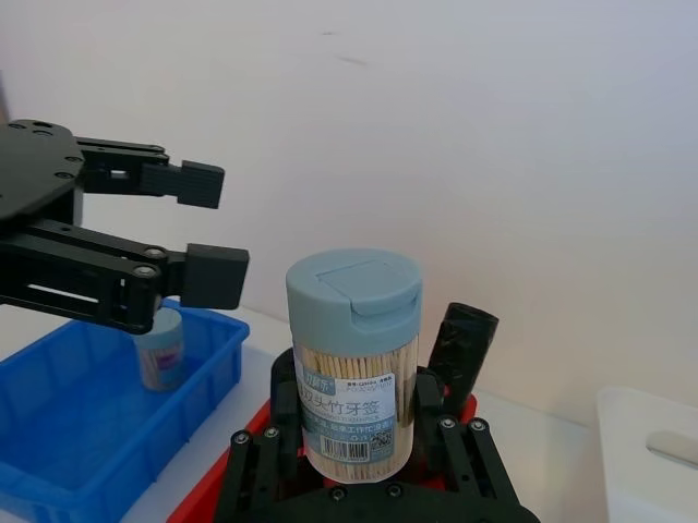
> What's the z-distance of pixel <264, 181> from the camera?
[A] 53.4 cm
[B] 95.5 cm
[A]
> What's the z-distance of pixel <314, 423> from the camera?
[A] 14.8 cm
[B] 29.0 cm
[A]
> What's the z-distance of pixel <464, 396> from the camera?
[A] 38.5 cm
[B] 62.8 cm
[A]
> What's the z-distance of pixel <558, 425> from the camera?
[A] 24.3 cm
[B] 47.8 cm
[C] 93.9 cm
[B]
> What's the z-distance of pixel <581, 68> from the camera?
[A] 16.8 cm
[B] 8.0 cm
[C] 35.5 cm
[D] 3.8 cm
[C]
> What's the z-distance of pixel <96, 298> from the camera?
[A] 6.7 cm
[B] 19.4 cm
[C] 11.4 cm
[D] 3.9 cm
[C]
